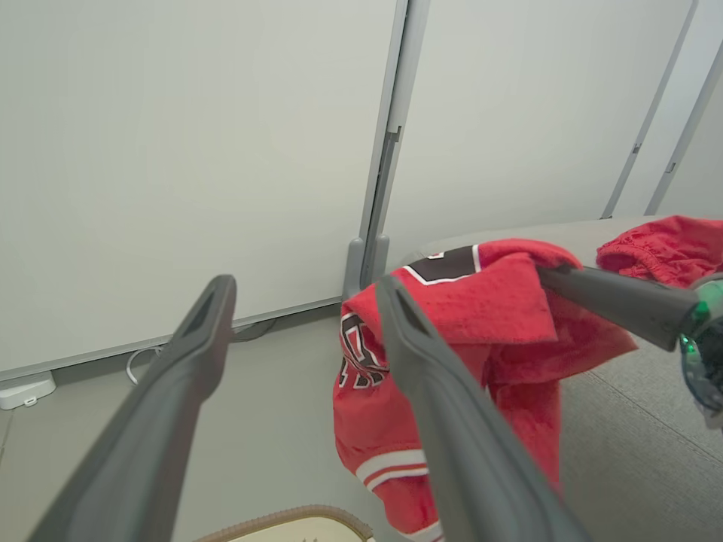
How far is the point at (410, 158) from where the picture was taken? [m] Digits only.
0.857

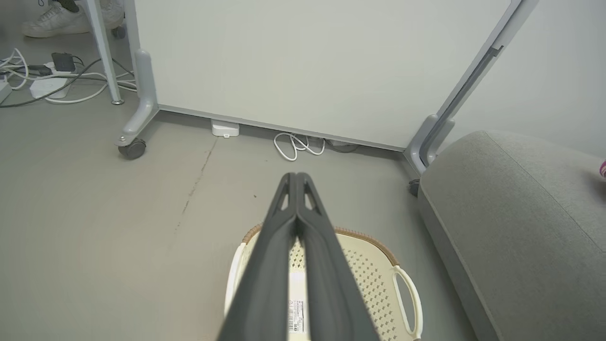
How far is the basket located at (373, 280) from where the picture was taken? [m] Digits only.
0.447

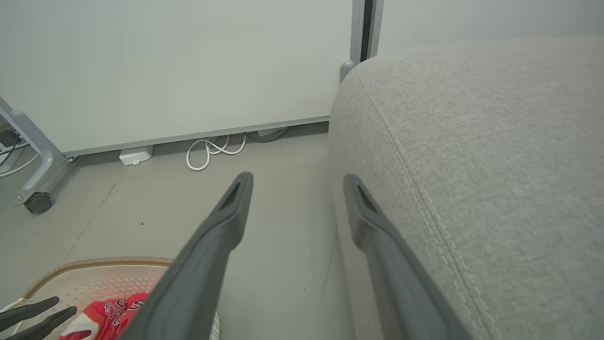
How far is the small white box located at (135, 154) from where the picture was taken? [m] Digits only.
0.752

